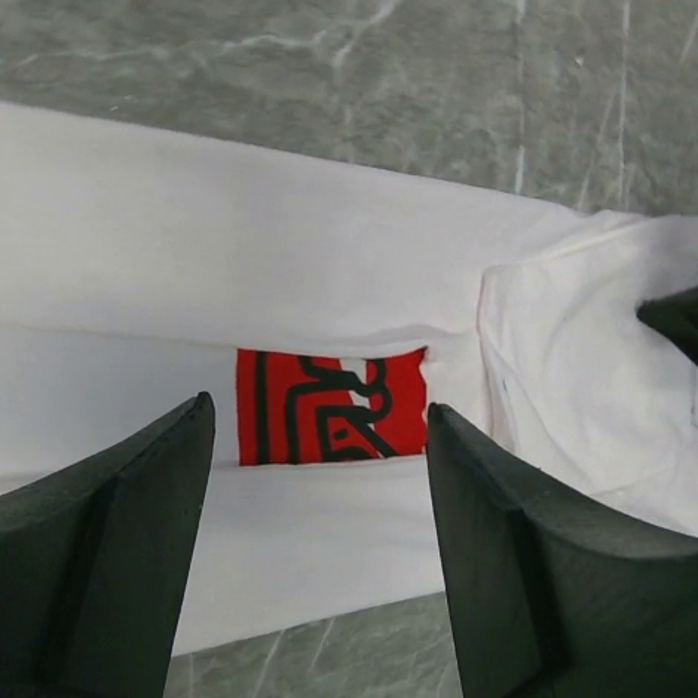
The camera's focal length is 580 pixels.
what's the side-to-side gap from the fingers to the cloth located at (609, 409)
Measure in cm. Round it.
Right by 21 cm
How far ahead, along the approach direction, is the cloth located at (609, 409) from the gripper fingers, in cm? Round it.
17 cm
